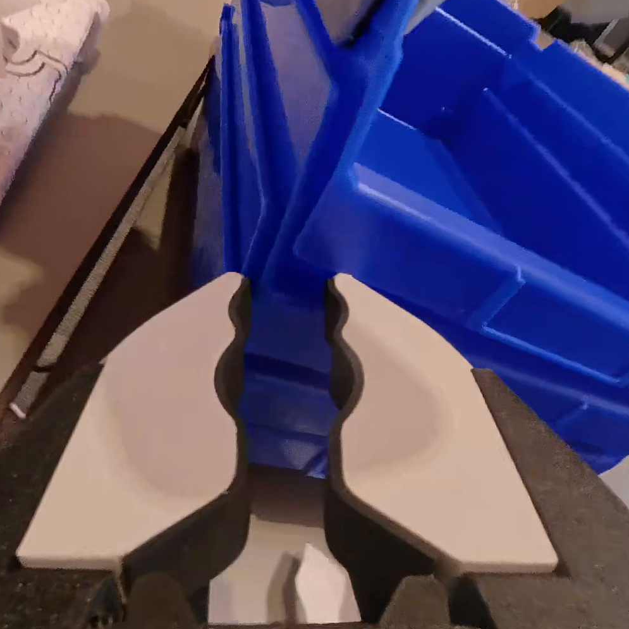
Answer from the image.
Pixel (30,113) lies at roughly 0.188 m from the camera.
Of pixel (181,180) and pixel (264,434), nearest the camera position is pixel (264,434).
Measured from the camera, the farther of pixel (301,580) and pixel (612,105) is pixel (612,105).
